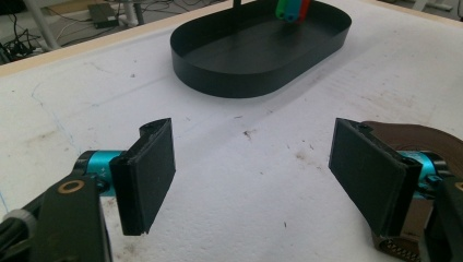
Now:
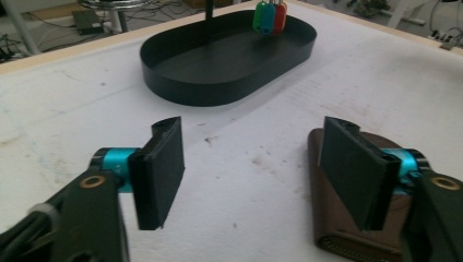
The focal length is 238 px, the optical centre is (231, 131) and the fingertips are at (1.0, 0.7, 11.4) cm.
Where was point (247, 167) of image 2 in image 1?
[291, 162]
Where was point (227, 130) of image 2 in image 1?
[266, 123]
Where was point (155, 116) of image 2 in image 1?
[189, 108]
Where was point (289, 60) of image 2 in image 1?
[323, 49]
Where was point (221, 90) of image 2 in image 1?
[254, 80]
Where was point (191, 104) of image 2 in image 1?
[225, 95]
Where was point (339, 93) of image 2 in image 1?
[379, 83]
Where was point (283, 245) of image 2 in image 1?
[339, 246]
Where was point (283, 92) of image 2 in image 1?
[319, 82]
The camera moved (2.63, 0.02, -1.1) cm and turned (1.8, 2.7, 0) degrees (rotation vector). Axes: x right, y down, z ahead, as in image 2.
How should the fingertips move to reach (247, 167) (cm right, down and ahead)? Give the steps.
In image 1: (291, 162)
Lens distortion: small
Corrected for the turn = (291, 162) rotated by (-1.8, -2.7, 0) degrees = (279, 169)
Parallax in x = 279 - 247 = 32 px
Pixels from centre = 279 - 231 = 48 px
Depth = (focal length * move right - pixels from centre * move ahead) / parallax = (238 * 2.63 - 48 * (-1.1)) / 32 = (625.94 - (-52.8)) / 32 = 678.74 / 32 = 21.2 cm
Right of the camera = (x - centre x) * depth / focal length = (247 - 231) * 21.2 / 238 = 1.4 cm
Down from the camera = (y - centre y) * depth / focal length = (167 - 131) * 21.2 / 238 = 3.2 cm
Offset = (right, down, depth) - fingertips = (1.4, 3.2, 21.2) - (1.0, 0.7, 11.4) = (0.4, 2.5, 9.8) cm
Between the fingers? no
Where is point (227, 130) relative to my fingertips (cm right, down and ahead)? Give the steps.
In image 1: (266, 123)
Lens distortion: small
Corrected for the turn = (266, 123) rotated by (-1.8, -2.7, 0) degrees = (255, 131)
Parallax in x = 255 - 227 = 28 px
Pixels from centre = 255 - 231 = 24 px
Depth = (focal length * move right - pixels from centre * move ahead) / parallax = (238 * 2.63 - 24 * (-1.1)) / 28 = (625.94 - (-26.4)) / 28 = 652.34 / 28 = 23.3 cm
Right of the camera = (x - centre x) * depth / focal length = (227 - 231) * 23.3 / 238 = -0.4 cm
Down from the camera = (y - centre y) * depth / focal length = (130 - 131) * 23.3 / 238 = -0.1 cm
Offset = (right, down, depth) - fingertips = (-0.4, -0.1, 23.3) - (1.0, 0.7, 11.4) = (-1.4, -0.8, 11.9) cm
Between the fingers? no
